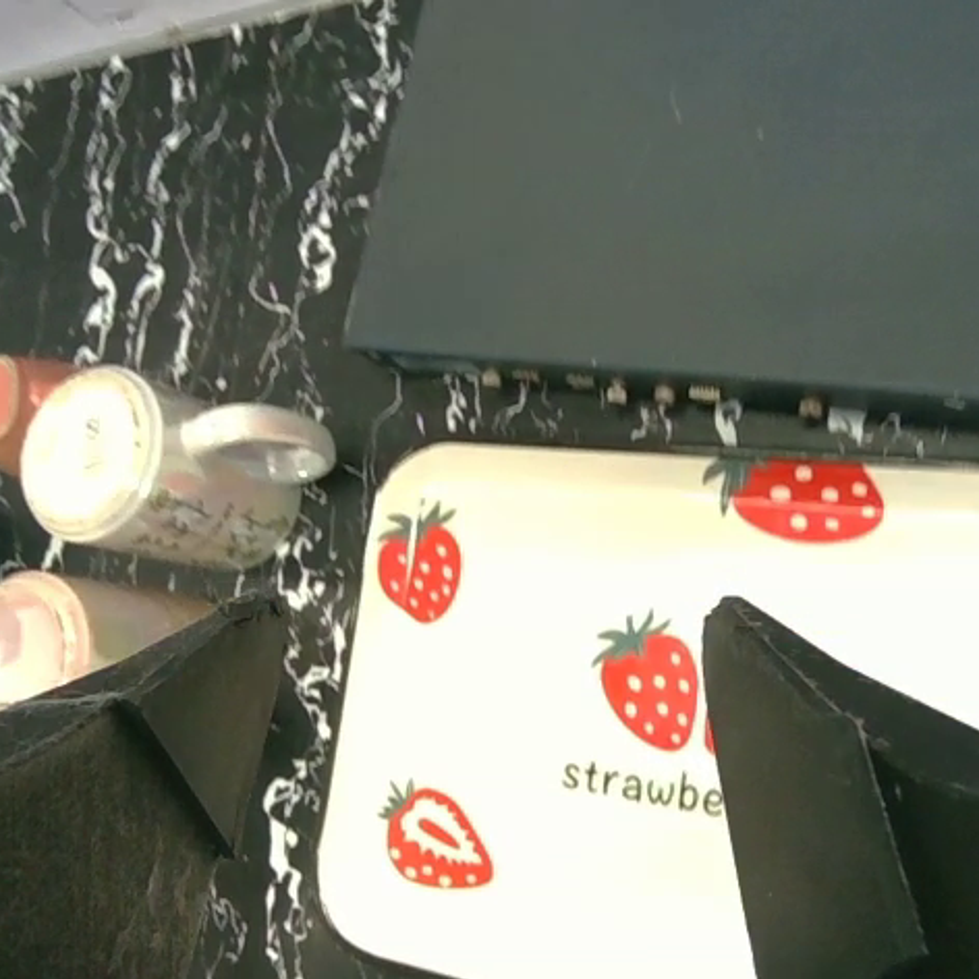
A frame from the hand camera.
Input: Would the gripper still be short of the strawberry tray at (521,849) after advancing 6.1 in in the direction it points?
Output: No
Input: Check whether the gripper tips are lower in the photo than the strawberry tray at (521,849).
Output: No
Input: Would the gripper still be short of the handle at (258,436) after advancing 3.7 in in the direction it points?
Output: Yes
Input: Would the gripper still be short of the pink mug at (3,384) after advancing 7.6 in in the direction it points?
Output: Yes
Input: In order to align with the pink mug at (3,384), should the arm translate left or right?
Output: left
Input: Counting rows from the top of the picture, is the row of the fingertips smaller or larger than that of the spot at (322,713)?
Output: Smaller
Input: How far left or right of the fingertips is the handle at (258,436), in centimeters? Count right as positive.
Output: -11.9
